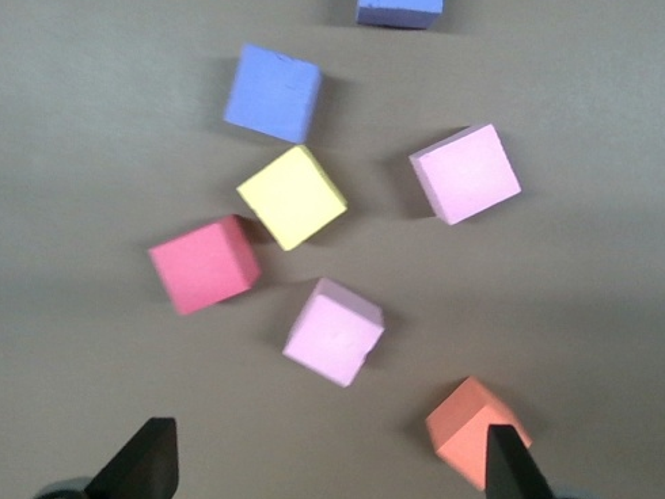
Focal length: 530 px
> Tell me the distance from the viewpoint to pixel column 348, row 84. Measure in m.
0.452 meters
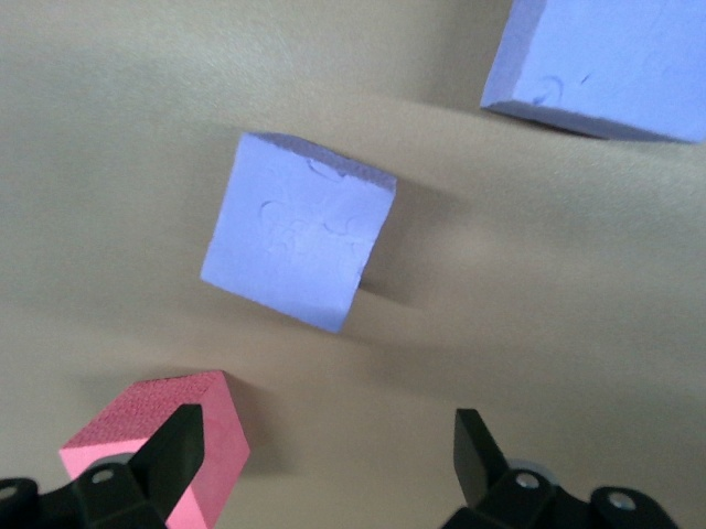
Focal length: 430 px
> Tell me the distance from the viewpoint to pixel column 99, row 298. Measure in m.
0.243 meters
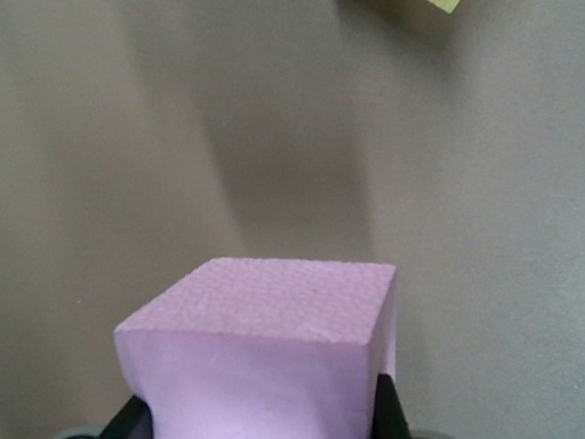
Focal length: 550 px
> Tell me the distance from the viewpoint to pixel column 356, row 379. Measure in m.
0.115 meters
